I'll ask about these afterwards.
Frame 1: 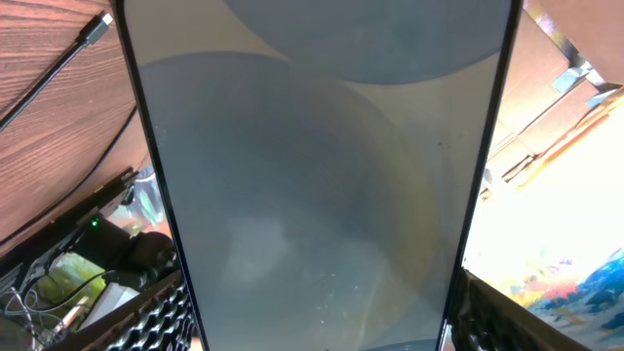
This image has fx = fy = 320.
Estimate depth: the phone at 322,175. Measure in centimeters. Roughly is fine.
7cm
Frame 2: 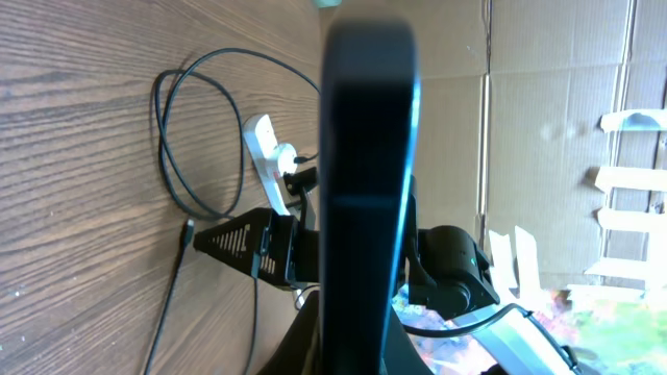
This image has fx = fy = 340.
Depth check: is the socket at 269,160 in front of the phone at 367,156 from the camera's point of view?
no
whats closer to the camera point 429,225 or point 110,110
point 110,110
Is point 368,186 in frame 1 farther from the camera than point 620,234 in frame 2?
no
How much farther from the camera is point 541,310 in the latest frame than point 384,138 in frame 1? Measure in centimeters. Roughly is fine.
93cm
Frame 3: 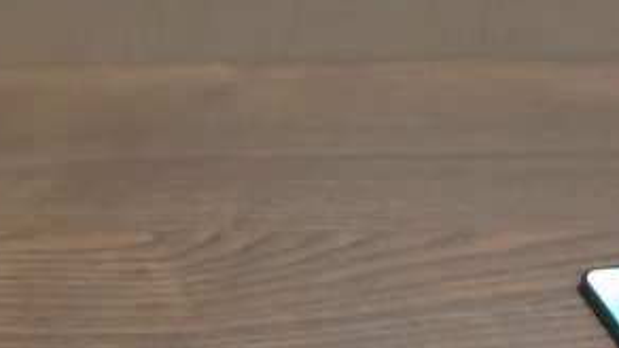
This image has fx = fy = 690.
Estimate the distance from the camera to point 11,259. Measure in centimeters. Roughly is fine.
38cm
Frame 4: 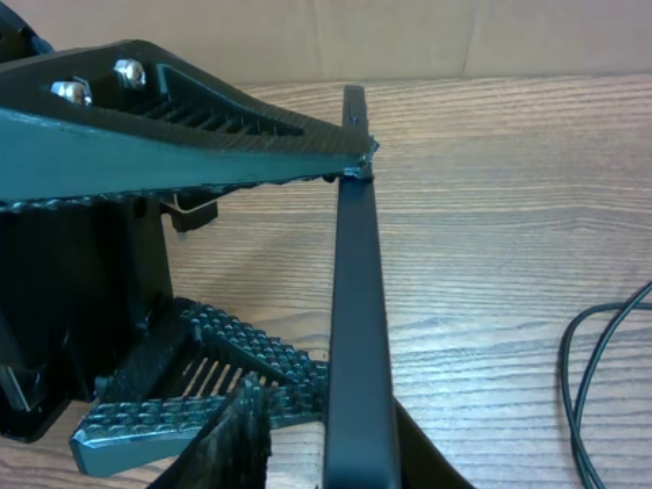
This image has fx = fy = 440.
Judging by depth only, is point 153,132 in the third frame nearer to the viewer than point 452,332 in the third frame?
no
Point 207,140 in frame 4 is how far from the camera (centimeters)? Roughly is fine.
9cm
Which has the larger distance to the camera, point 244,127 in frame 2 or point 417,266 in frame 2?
point 244,127 in frame 2
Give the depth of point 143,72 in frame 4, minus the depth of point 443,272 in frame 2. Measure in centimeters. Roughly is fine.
-21cm
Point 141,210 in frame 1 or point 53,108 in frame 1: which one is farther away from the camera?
point 141,210 in frame 1
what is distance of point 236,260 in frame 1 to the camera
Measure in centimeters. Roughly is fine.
8cm
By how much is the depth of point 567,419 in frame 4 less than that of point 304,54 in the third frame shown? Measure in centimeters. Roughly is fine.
31cm
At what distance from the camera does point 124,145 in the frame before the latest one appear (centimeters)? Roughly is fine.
49cm
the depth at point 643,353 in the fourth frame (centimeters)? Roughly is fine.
32cm
